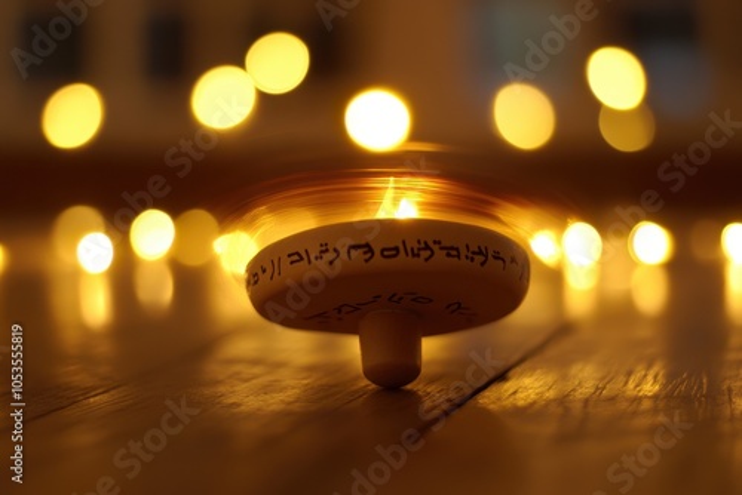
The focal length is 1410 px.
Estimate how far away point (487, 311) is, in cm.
23.0
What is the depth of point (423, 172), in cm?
22.9
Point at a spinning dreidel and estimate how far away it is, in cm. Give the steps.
Position in the image: (391, 268)
Edges: (248, 283), (527, 257)
Span in pixels = sqrt((527 - 248)**2 + (283 - 257)**2) = 280 px
Actual span ~ 4.4 cm
Depth = focal length * actual span / span in pixels = 1410 * 4.4 / 280 = 22.2 cm
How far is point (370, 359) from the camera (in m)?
0.224
